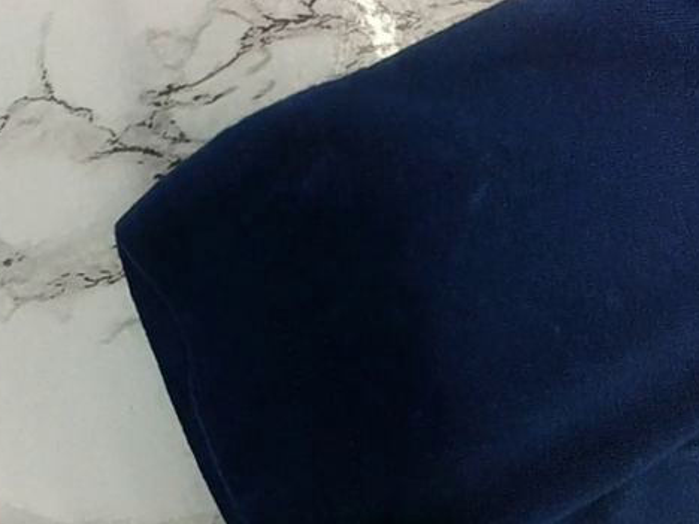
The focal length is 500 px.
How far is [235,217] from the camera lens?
85mm

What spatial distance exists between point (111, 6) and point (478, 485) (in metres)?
0.116

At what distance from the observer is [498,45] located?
0.079m

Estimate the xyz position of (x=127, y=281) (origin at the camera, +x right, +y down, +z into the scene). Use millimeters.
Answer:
(-41, 3, 87)

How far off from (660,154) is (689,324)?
32 millimetres

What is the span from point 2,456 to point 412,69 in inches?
4.79

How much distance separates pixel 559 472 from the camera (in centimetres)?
8.4

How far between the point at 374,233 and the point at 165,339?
0.043 m

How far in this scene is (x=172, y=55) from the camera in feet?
0.274

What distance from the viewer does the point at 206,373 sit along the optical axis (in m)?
0.088

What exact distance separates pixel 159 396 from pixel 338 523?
4.3cm

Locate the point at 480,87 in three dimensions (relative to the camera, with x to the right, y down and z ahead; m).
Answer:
(0.022, -0.029, 0.080)

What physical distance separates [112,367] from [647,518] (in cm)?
11.6

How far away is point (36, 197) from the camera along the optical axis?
0.285 feet

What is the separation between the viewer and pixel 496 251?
0.269ft

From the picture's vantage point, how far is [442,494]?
3.42 inches

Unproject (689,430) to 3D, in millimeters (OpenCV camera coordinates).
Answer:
(69, 33, 82)

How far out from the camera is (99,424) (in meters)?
0.091
